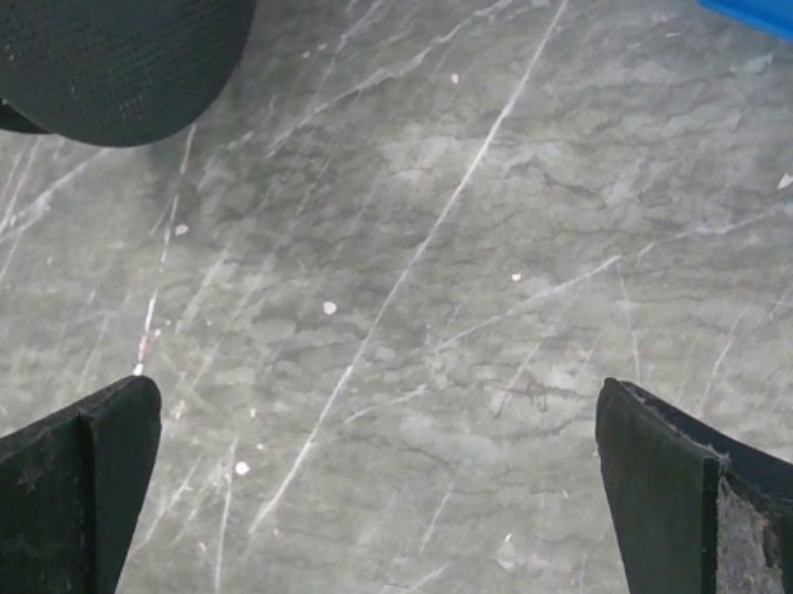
Which vertical edge of the picture, right or left, is furthest from the black perforated spool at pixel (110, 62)?
A. left
B. right
B
If the black perforated spool must leave the photo by the nearest side, which way does it travel, right or left?
A. left
B. right
A
